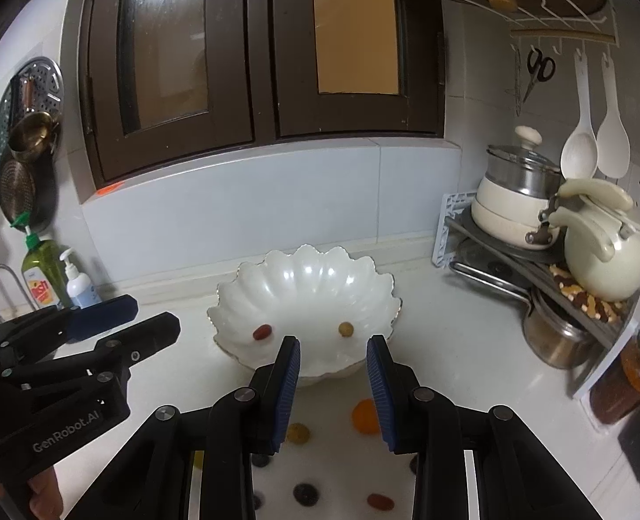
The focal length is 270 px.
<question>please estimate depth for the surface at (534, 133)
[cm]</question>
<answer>Depth: 29.3 centimeters.</answer>
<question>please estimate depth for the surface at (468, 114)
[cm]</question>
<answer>Depth: 43.2 centimeters.</answer>
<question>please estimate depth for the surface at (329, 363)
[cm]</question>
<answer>Depth: 35.3 centimeters.</answer>
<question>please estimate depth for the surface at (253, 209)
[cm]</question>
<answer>Depth: 46.6 centimeters.</answer>
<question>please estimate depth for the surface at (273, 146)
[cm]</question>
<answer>Depth: 45.9 centimeters.</answer>
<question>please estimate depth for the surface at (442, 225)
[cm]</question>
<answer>Depth: 47.4 centimeters.</answer>
